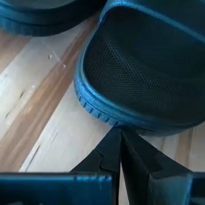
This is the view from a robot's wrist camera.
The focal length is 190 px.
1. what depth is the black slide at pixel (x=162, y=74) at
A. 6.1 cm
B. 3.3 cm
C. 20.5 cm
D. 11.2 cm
D
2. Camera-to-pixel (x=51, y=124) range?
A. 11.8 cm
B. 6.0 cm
A
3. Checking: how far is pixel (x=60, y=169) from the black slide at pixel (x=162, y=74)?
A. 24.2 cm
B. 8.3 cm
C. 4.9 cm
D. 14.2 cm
B
